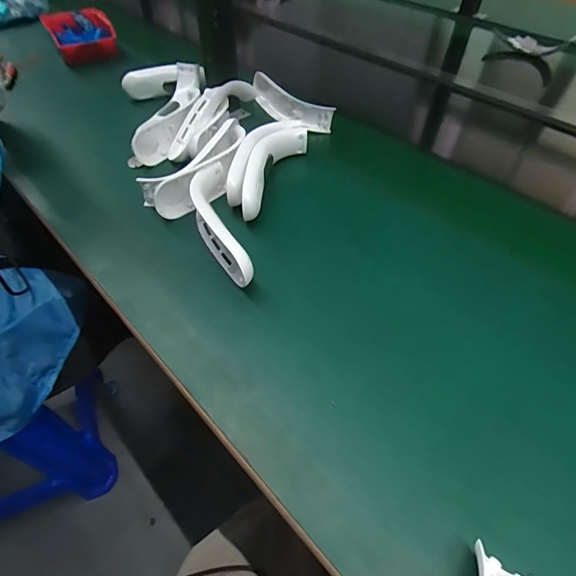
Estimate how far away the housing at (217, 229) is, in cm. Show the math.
Edges: (204, 167), (241, 288)
True span: about 15.0 cm
Apparent span = sqrt((241 - 204)^2 + (288 - 167)^2) = 127 px
Focal length: about 380 px
Distance from the camera = focal length * true span / apparent span = 380 * 15.0 / 127 = 44.9 cm
